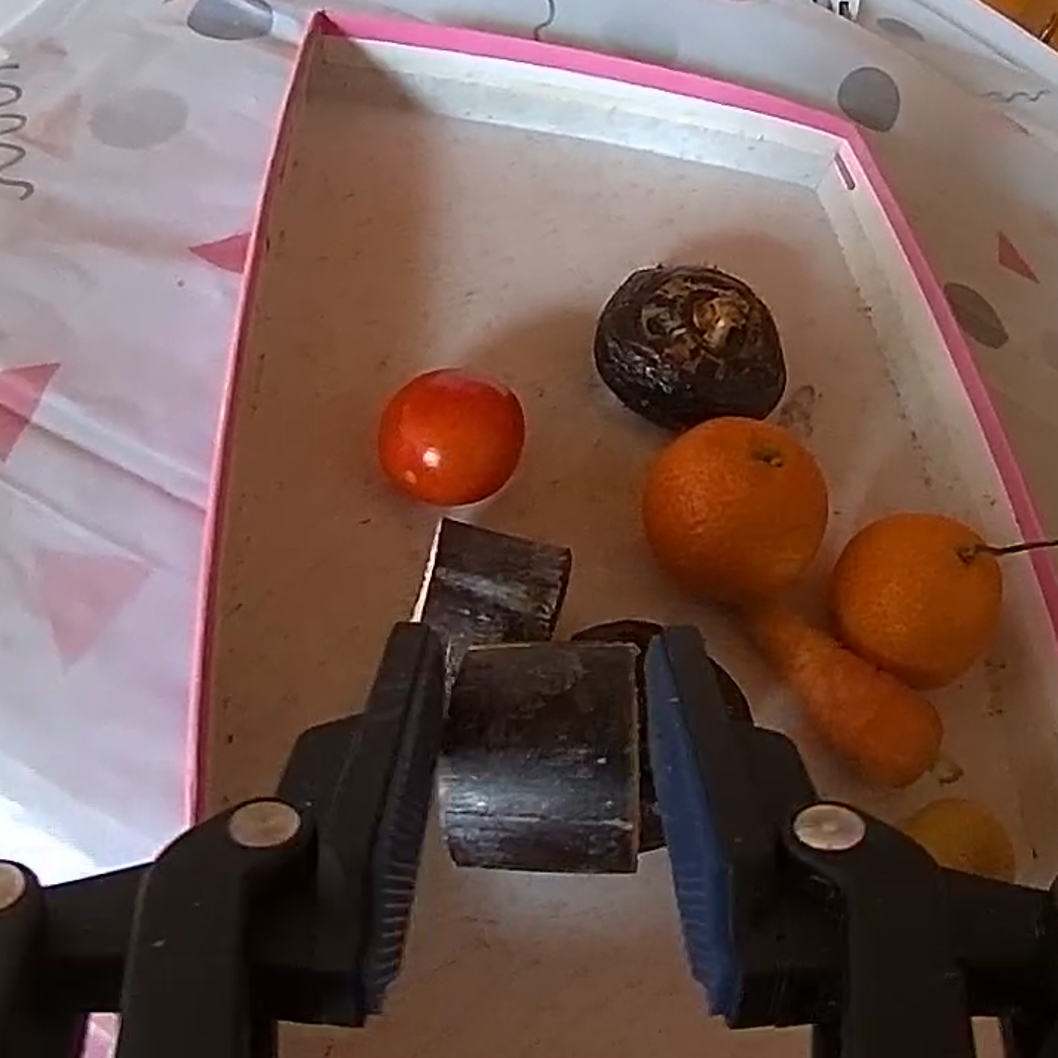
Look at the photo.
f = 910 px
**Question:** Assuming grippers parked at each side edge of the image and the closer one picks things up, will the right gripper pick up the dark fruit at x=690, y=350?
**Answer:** yes

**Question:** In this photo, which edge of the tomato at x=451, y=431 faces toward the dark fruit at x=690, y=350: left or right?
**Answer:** right

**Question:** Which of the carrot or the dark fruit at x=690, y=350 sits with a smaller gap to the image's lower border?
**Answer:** the carrot

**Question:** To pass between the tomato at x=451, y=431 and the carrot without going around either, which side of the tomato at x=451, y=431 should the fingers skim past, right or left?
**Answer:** right

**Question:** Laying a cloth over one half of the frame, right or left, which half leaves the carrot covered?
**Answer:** right

